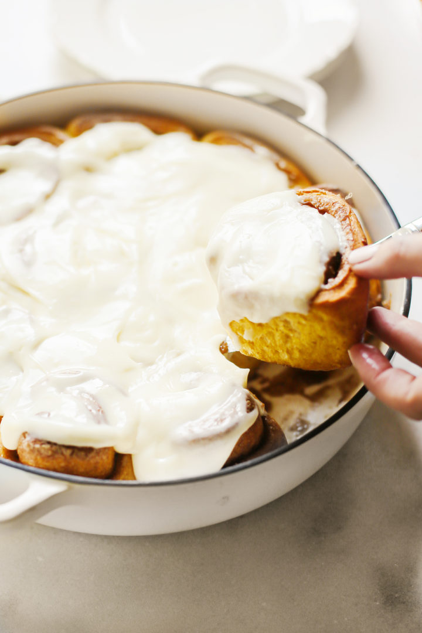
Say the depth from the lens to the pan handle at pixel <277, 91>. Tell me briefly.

It's 24.1 in away.

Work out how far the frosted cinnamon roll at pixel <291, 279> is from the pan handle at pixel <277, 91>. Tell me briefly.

About 9.5 in, straight-line.

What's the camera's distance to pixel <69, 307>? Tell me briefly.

Estimated at 19.8 in.

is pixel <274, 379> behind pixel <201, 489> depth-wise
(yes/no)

Yes.

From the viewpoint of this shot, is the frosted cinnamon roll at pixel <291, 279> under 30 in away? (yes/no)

Yes.

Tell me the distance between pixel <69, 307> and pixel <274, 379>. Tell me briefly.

Straight line: 4.9 in.

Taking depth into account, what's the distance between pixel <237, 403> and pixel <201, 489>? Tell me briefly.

Roughly 2.3 in.

